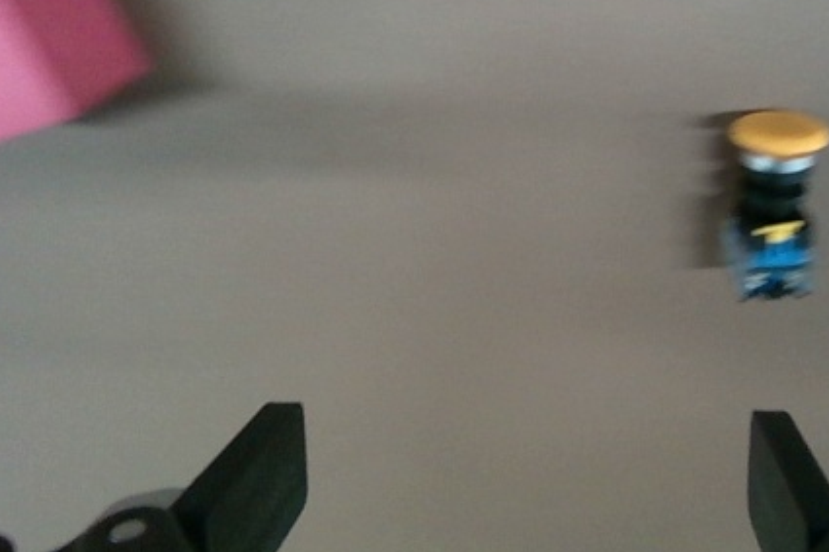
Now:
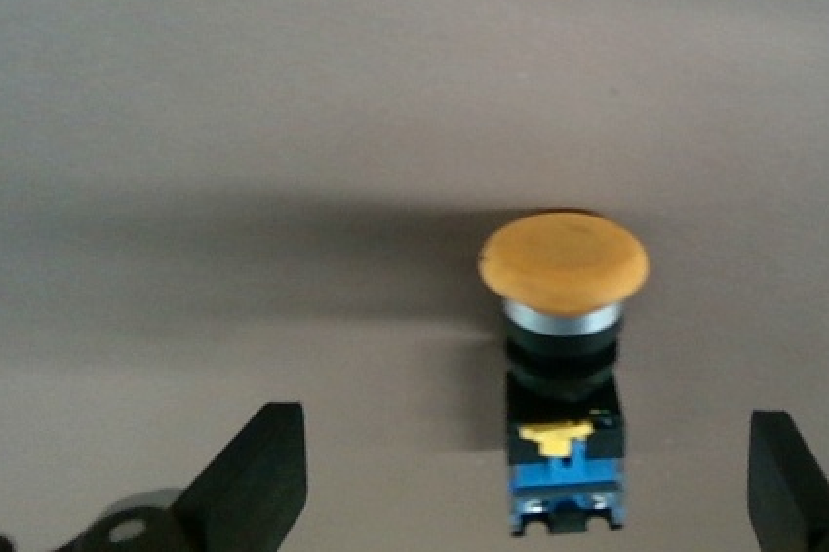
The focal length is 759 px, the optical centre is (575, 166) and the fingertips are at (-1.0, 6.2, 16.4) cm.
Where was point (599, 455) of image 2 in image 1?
[801, 246]
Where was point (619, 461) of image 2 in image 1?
[810, 250]
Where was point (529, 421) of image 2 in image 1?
[757, 225]
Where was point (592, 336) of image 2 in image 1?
[795, 174]
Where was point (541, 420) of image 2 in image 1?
[764, 224]
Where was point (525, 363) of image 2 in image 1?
[757, 190]
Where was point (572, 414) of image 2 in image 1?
[784, 219]
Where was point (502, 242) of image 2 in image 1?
[741, 123]
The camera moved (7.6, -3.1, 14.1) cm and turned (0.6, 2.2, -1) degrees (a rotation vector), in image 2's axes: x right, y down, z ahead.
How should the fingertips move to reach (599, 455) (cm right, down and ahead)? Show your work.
Same point in image 1: (801, 246)
Lens distortion: small
Without the rotation = (801, 246) rotated by (-0.6, -2.2, 1) degrees = (768, 257)
Parallax in y = 257 - 455 = -198 px
Pixels from centre = 257 - 166 = 91 px
Depth = (focal length · move down - pixels from centre · move ahead) / parallax = (759 · (-3.1) - 91 · 14.1) / (-198) = (-2352.9 - 1283.1) / (-198) = -3636 / (-198) = 18.4 cm
Right of the camera = (x - centre x) · depth / focal length = (599 - 575) · 18.4 / 759 = 0.6 cm
Down from the camera = (y - centre y) · depth / focal length = (455 - 166) · 18.4 / 759 = 7.0 cm
From the fingertips = (right, down, depth) - fingertips = (0.6, 7.0, 18.4) - (-1.0, 6.2, 16.4) = (1.6, 0.8, 2.0) cm
Would closing now pinch that exact spot? no
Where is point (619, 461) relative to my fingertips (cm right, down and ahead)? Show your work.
Same point in image 1: (810, 250)
Lens distortion: small
Without the rotation = (810, 250) rotated by (-0.6, -2.2, 1) degrees = (777, 261)
Parallax in y = 261 - 461 = -200 px
Pixels from centre = 261 - 166 = 95 px
Depth = (focal length · move down - pixels from centre · move ahead) / parallax = (759 · (-3.1) - 95 · 14.1) / (-200) = (-2352.9 - 1339.5) / (-200) = -3692.4 / (-200) = 18.5 cm
Right of the camera = (x - centre x) · depth / focal length = (619 - 575) · 18.5 / 759 = 1.1 cm
Down from the camera = (y - centre y) · depth / focal length = (461 - 166) · 18.5 / 759 = 7.2 cm
From the fingertips = (right, down, depth) - fingertips = (1.1, 7.2, 18.5) - (-1.0, 6.2, 16.4) = (2.1, 1.0, 2.1) cm
Would closing now pinch that exact spot? no
